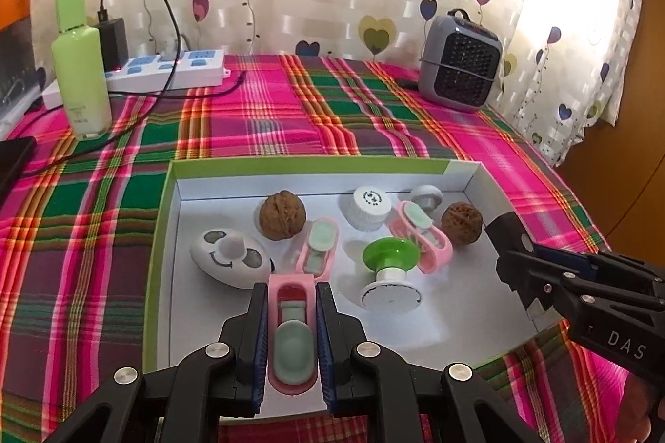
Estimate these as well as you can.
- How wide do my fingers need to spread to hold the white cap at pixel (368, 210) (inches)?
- 1.0 in
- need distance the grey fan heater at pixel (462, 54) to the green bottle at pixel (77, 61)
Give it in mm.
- 432 mm
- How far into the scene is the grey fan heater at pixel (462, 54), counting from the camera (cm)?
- 30.4 cm
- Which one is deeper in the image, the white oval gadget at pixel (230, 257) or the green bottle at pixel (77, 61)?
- the green bottle
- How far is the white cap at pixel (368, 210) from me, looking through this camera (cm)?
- 18.4 cm
